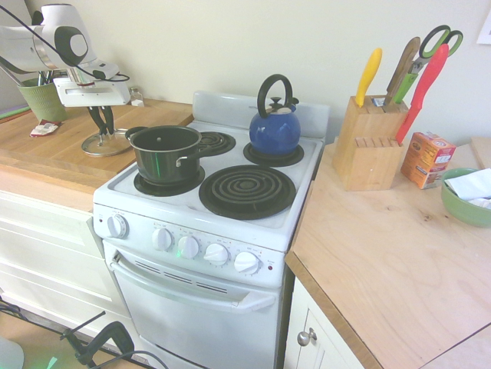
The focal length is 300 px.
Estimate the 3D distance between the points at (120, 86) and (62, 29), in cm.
18.5
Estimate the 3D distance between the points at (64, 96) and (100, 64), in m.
0.152
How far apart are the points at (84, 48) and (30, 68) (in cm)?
12.9
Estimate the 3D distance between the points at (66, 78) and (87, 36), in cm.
14.4
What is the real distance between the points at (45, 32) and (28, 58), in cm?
7.0
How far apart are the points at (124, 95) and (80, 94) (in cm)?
12.6
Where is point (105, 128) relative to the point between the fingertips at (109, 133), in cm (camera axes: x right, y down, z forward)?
-1.0, -1.4, -0.4
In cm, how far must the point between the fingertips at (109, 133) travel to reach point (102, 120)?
4.3
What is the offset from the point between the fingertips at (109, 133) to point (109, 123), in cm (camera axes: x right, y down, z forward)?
1.6, -2.4, -3.4
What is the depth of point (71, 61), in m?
0.688
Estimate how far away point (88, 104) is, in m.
0.856
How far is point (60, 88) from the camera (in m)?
0.833
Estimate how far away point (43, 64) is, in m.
0.682
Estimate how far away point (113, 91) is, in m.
0.824
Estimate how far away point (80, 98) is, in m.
0.846
